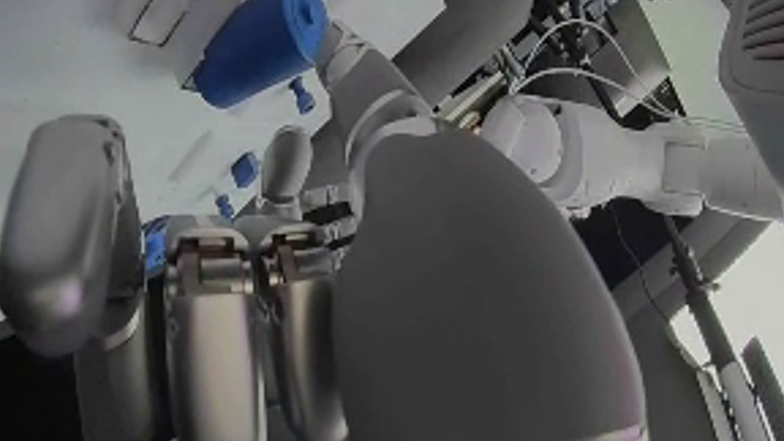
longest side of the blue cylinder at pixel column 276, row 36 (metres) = 0.07
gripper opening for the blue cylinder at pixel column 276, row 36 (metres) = 0.03
